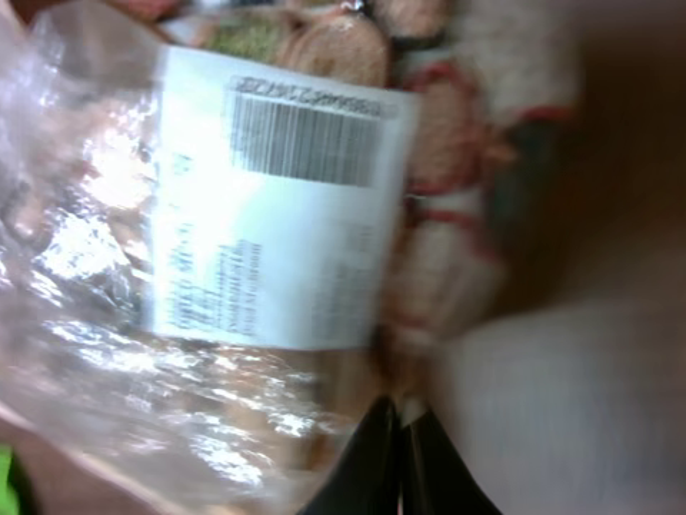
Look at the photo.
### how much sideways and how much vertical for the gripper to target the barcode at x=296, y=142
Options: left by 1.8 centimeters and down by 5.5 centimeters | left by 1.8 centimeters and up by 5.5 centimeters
left by 1.8 centimeters and up by 5.5 centimeters

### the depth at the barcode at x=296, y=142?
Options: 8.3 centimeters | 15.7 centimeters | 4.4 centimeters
8.3 centimeters

